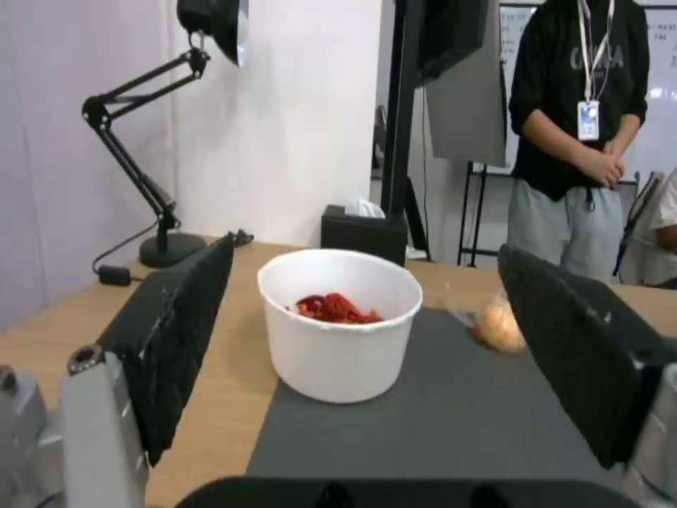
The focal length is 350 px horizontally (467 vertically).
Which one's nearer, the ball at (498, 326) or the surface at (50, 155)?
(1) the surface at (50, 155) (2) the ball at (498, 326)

2

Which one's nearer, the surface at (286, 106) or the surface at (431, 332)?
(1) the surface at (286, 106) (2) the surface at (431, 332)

2

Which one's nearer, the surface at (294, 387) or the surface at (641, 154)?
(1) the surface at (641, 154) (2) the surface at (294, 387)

2

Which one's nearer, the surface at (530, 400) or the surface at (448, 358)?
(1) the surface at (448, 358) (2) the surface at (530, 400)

2

